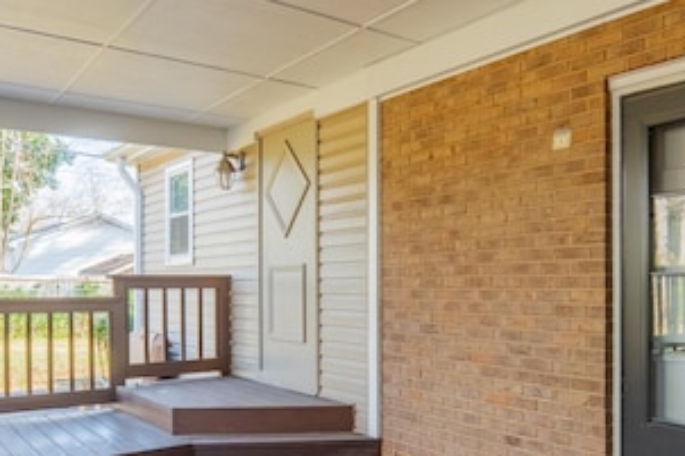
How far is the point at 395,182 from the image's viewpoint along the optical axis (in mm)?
4759

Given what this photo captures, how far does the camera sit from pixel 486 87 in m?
4.02

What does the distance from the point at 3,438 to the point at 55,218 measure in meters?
17.0

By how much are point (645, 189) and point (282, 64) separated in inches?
112

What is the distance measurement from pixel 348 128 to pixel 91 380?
3054 mm

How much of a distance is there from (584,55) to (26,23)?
3174 millimetres

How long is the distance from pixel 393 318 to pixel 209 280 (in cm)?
279

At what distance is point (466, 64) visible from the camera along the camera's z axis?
4.14 m

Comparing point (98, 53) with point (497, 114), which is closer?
point (497, 114)

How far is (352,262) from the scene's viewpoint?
522 centimetres

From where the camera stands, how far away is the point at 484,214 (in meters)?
3.97

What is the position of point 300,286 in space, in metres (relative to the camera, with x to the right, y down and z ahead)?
(-0.31, 0.51, 5.87)

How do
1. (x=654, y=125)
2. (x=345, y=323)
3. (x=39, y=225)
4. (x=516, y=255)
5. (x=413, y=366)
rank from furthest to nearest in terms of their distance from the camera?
(x=39, y=225) → (x=345, y=323) → (x=413, y=366) → (x=516, y=255) → (x=654, y=125)

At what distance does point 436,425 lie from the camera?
13.9ft

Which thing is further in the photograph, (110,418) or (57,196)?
(57,196)

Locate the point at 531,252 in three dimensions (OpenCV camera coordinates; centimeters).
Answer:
(104, 14, 362)

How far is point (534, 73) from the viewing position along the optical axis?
3698 millimetres

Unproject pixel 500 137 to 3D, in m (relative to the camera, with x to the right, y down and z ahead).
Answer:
(0.92, -0.52, 3.89)

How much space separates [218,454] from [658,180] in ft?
11.2

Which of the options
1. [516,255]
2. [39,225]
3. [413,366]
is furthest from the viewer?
[39,225]

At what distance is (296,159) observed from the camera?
6.06m

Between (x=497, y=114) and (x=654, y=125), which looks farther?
(x=497, y=114)

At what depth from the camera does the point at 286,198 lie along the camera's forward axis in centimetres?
617
